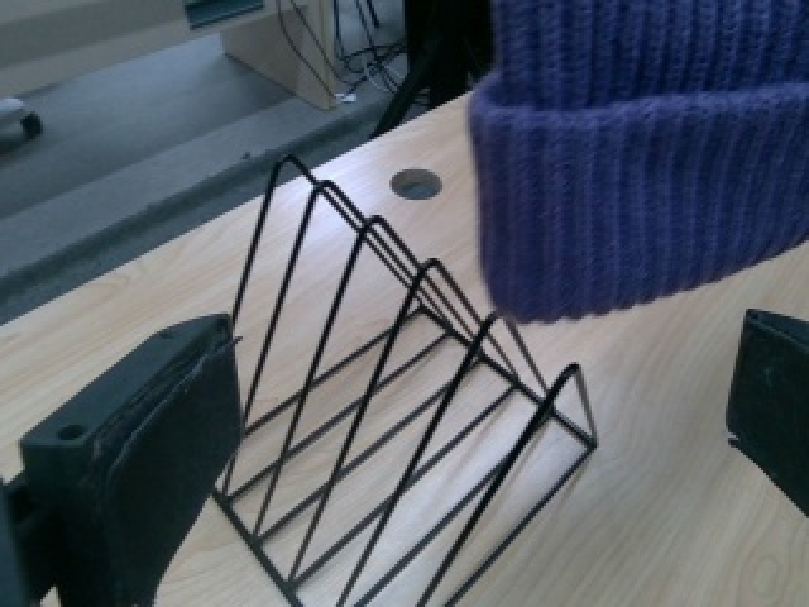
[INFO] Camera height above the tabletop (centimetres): 31.5
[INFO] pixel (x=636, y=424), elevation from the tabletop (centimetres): 0.0
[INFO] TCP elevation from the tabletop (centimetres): 22.7
